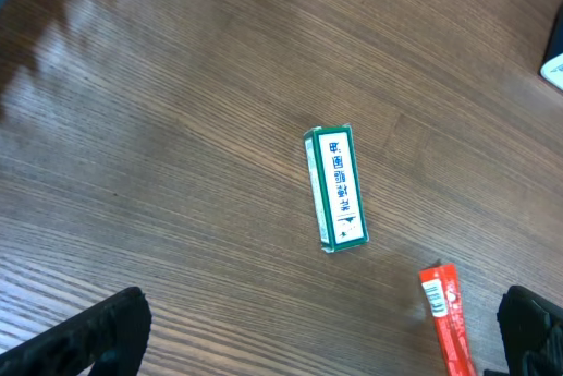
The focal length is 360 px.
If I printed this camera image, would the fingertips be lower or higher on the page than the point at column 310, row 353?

higher

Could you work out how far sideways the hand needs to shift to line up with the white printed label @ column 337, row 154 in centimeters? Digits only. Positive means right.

0.8

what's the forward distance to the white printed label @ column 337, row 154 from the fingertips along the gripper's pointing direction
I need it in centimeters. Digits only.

18.3

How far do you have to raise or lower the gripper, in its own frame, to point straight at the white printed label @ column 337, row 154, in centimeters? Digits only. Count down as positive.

2.9

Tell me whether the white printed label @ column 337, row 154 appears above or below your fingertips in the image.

above

